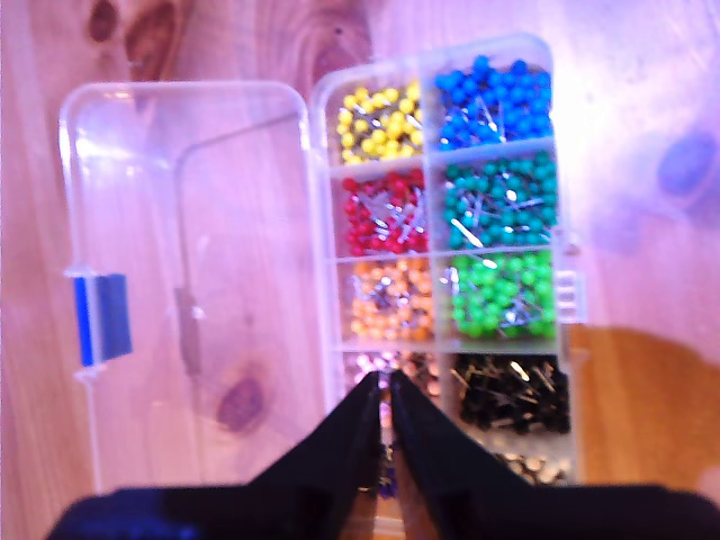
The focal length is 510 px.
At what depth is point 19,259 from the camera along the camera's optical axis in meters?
0.214

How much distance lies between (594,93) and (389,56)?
0.058 meters

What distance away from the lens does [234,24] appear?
0.554ft

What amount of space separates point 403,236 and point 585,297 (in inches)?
2.02

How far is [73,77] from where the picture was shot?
19.6 centimetres

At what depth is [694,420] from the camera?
0.128 m

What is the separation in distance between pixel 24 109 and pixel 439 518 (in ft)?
0.740

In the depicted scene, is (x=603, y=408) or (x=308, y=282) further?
(x=308, y=282)

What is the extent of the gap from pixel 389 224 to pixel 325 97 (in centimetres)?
4.0

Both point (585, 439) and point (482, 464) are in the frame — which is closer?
point (482, 464)

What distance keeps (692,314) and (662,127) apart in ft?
0.154

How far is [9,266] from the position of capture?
0.217 metres

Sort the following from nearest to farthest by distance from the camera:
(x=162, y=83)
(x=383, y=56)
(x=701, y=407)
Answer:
(x=701, y=407), (x=383, y=56), (x=162, y=83)

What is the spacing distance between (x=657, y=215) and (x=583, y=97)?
3.6 cm

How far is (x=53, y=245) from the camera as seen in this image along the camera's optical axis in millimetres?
206

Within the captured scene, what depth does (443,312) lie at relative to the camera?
0.138 m

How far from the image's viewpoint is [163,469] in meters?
0.193

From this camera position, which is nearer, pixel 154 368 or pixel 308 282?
pixel 308 282

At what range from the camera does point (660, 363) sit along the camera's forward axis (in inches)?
5.12

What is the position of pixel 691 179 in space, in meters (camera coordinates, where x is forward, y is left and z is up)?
(0.125, -0.079, 0.024)

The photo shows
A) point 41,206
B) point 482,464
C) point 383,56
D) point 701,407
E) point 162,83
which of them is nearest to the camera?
point 482,464

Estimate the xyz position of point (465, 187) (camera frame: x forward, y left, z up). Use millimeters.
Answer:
(137, -26, 24)

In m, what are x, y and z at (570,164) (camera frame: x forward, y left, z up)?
(0.135, -0.053, 0.029)
